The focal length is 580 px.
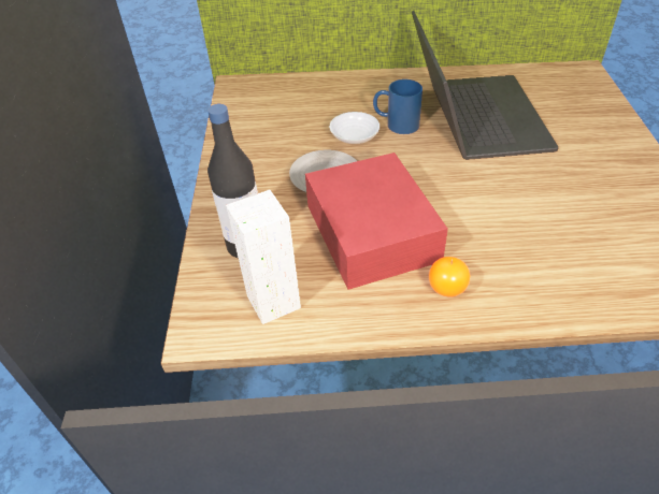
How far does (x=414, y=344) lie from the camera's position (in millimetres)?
944

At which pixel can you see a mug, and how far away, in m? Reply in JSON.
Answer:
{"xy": [401, 106], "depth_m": 1.301}

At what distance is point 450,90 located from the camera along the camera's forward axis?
1.46m

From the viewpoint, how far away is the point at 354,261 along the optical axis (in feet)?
3.22

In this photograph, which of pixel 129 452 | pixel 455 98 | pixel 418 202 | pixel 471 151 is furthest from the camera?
pixel 455 98

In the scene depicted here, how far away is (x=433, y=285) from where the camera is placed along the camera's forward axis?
38.80 inches

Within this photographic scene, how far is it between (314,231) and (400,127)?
37.5cm

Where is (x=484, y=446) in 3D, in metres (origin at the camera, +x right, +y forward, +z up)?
(0.193, 0.707, -0.249)

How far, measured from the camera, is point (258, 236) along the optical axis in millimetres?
848

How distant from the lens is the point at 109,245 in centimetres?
130.4

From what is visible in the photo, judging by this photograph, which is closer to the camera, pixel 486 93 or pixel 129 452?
pixel 129 452

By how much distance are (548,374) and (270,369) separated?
93.8cm

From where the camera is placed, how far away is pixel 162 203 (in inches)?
68.18

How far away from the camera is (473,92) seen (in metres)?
1.44

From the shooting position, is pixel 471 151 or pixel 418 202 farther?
pixel 471 151

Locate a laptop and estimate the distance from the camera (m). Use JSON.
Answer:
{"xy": [487, 112], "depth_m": 1.382}

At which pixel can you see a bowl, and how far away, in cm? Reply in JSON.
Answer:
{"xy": [355, 127], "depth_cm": 137.3}

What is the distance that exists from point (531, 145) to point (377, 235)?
0.52 meters

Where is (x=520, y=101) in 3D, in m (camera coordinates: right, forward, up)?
(0.476, 1.411, 0.363)

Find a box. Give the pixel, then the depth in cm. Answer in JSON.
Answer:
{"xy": [266, 255], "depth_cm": 88.0}

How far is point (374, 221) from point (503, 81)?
0.71 metres
